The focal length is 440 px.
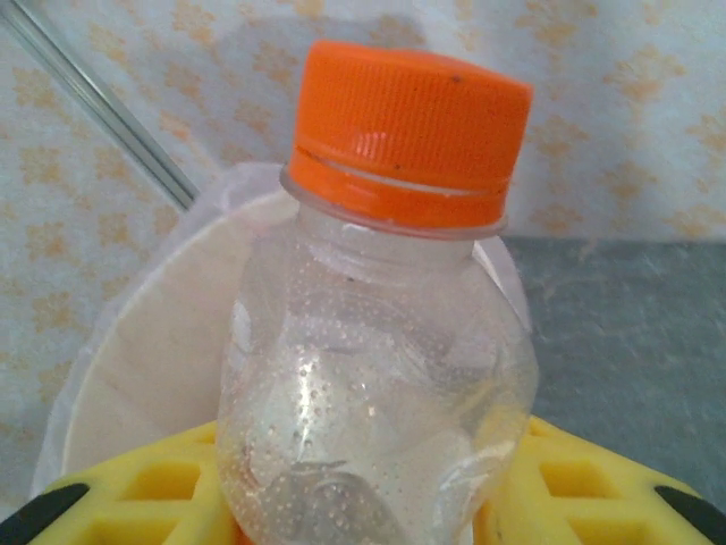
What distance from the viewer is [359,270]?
8.0 cm

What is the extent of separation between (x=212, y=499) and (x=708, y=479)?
1.558 feet

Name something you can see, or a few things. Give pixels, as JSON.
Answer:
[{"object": "clear orange-capped plastic bottle", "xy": [374, 341]}, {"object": "small clear plastic bottle", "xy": [381, 375]}]

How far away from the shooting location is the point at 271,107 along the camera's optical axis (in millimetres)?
540

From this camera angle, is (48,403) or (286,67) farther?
(48,403)

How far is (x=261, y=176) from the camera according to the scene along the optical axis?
31.0cm

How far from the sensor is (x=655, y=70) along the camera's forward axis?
0.37 metres

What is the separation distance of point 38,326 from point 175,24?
41.3 centimetres

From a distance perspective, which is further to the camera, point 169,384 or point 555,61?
point 555,61

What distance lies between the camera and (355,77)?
68 millimetres

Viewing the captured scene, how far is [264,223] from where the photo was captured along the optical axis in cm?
32.8

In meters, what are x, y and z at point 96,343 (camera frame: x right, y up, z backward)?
(-0.181, -0.050, -0.294)

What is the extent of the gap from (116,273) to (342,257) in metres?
0.69

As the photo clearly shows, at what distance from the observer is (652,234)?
517 millimetres

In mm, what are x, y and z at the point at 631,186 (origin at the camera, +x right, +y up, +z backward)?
(284, 88, -473)

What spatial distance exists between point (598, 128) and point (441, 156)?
435 millimetres

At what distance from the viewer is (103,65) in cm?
56.9

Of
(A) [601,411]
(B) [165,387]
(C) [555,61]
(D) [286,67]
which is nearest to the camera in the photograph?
(B) [165,387]
